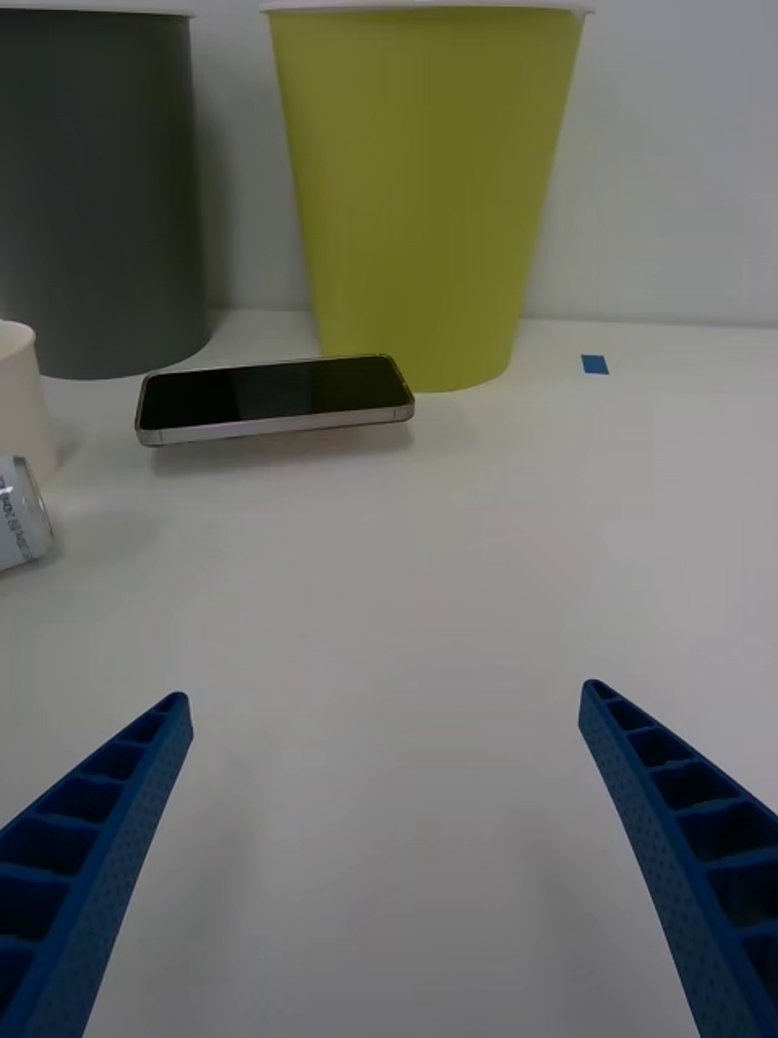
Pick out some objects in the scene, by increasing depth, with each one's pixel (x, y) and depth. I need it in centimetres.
- yellow-green bin: [422, 137]; 36.3 cm
- black smartphone: [188, 406]; 37.4 cm
- dark gray bin: [101, 242]; 43.8 cm
- blue square sticker: [592, 364]; 51.8 cm

